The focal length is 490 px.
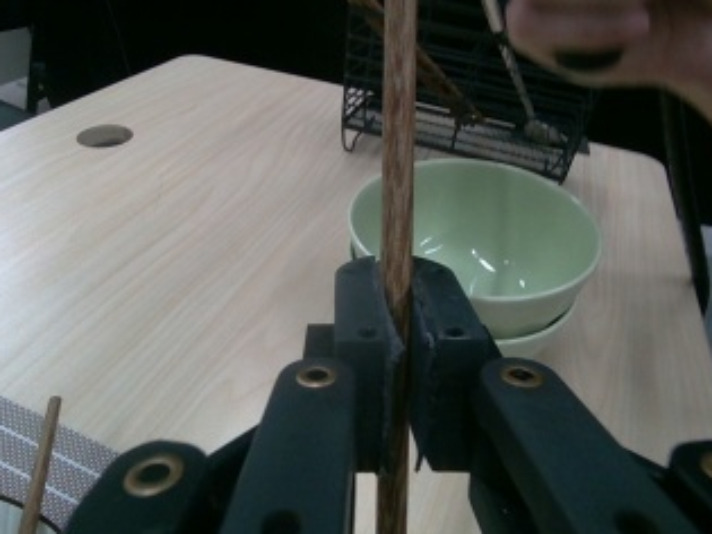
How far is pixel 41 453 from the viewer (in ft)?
0.60

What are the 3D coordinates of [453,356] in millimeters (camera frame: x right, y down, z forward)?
(15, 14, 78)

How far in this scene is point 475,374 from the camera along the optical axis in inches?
3.08

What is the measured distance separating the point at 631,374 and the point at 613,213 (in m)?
0.19

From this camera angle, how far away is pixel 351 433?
61mm

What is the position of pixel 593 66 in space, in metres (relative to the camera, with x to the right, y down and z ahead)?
(0.092, -0.078, 0.191)

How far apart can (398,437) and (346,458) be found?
0.100 feet

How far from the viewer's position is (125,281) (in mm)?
311

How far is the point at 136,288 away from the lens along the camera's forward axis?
0.31 meters

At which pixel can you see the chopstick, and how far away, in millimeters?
(398, 132), 92 millimeters

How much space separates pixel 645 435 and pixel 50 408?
0.947ft

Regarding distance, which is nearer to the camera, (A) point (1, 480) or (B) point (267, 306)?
(A) point (1, 480)

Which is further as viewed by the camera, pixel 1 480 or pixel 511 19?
pixel 1 480

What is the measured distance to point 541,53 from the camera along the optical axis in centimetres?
19.2

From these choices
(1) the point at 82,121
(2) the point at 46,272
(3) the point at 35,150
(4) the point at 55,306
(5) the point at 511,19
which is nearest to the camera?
(5) the point at 511,19

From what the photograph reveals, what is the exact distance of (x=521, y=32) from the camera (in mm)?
186

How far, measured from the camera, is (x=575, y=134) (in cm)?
43.5
